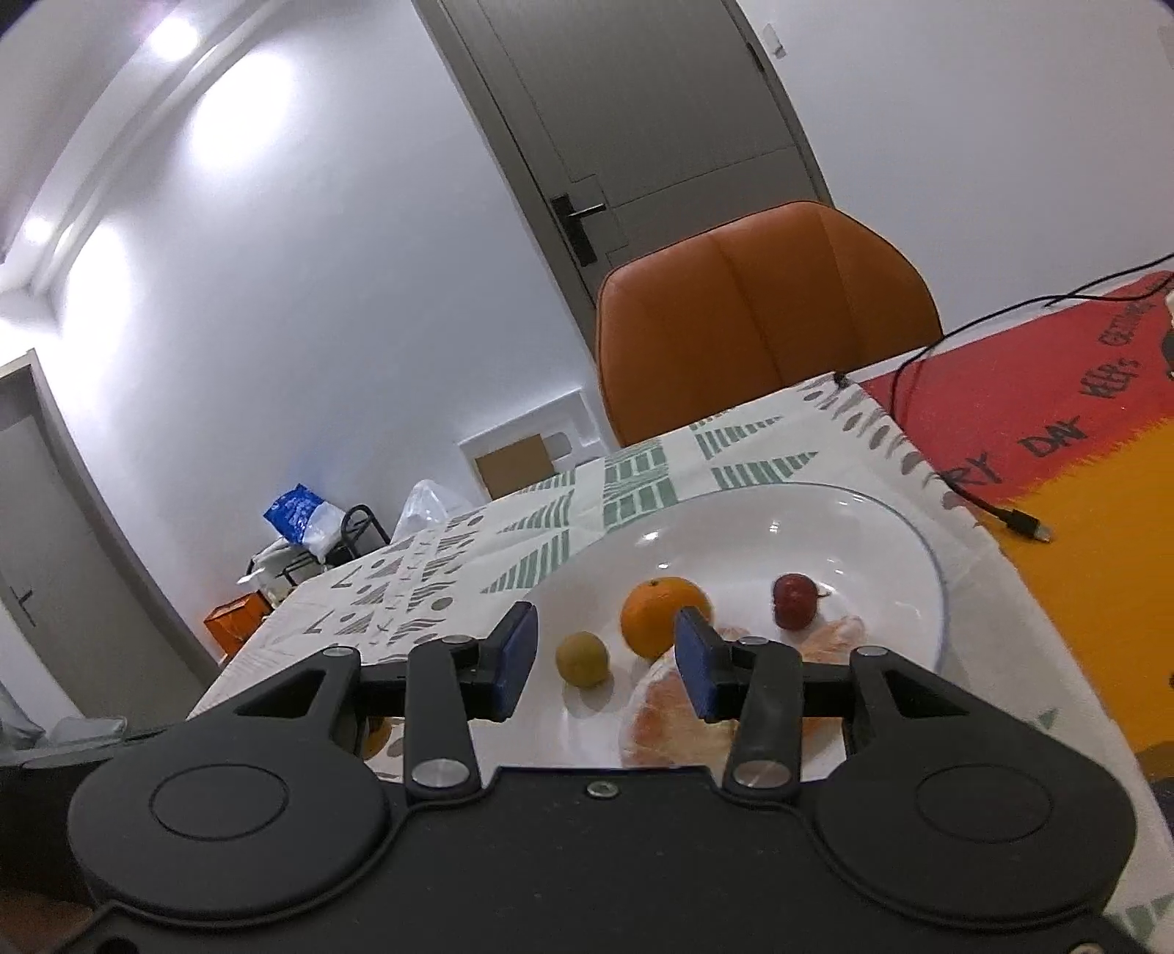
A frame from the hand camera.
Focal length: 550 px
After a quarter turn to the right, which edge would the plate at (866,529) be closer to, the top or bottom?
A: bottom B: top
A: bottom

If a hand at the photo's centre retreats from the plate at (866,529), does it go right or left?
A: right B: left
B: left

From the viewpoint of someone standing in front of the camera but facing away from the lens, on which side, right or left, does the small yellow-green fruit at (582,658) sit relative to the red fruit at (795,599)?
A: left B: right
A: left

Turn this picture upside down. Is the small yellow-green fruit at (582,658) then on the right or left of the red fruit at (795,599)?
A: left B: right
B: right

